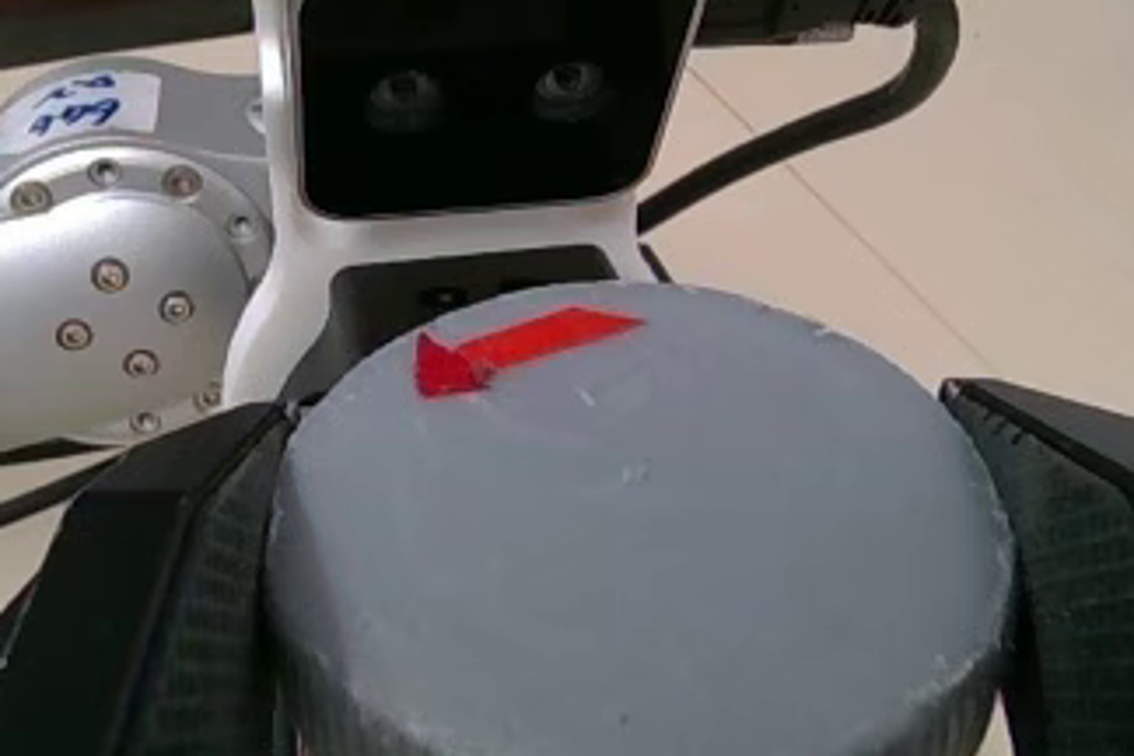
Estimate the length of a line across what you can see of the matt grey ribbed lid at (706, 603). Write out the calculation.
Real size ≈ 4.5 cm
Edges: (275, 542), (999, 645)
Size in pixels = √((999 − 275)² + (645 − 542)²) = 731 px
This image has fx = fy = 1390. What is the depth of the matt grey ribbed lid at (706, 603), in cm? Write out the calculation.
Distance from the camera = focal length × real size ÷ size in pixels = 1390 × 4.5 ÷ 731 = 8.6 cm
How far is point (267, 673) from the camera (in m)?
0.09
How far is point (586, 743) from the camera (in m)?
0.07
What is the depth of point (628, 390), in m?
0.10
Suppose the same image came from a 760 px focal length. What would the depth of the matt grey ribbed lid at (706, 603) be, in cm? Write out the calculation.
Distance from the camera = focal length × real size ÷ size in pixels = 760 × 4.5 ÷ 731 = 4.7 cm
